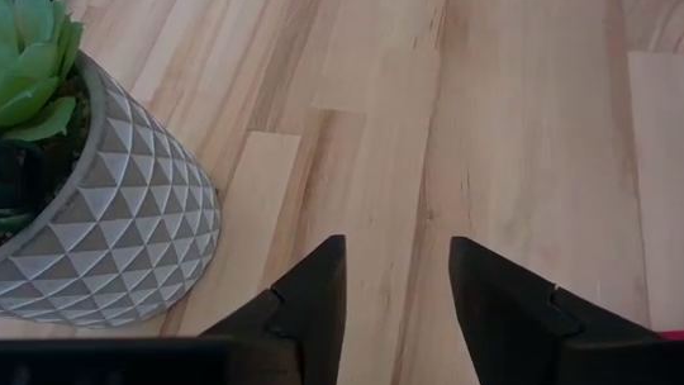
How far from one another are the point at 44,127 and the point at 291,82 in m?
0.196

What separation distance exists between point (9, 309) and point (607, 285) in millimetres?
310

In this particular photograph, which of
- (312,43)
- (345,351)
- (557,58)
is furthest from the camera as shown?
(312,43)

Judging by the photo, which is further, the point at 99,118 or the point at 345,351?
the point at 345,351

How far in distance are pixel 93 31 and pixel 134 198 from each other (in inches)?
11.37

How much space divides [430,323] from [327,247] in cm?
16.6

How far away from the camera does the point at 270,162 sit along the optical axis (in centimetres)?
30.5

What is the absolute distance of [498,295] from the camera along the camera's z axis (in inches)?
2.99

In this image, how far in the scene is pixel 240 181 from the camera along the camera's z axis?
11.90 inches

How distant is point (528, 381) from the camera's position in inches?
2.63

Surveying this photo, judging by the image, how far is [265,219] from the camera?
286mm

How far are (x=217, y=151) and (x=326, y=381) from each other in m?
0.264

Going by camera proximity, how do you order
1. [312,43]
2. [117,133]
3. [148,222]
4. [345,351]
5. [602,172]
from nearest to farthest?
[117,133] → [148,222] → [345,351] → [602,172] → [312,43]

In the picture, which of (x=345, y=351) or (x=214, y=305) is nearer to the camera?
(x=345, y=351)

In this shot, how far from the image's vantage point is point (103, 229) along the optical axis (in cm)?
18.8

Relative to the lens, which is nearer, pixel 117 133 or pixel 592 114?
pixel 117 133

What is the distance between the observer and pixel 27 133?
0.160 meters

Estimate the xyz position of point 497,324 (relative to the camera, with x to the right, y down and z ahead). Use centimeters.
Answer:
(3.0, 2.5, 7.7)

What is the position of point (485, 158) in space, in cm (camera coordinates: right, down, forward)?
(10.0, -2.3, 27.9)

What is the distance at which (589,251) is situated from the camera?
0.243m

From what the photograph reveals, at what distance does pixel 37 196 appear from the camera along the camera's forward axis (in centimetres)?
16.5

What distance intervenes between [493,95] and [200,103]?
0.232 metres

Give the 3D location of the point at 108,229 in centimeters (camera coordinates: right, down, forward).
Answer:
(-10.6, 1.7, 19.0)
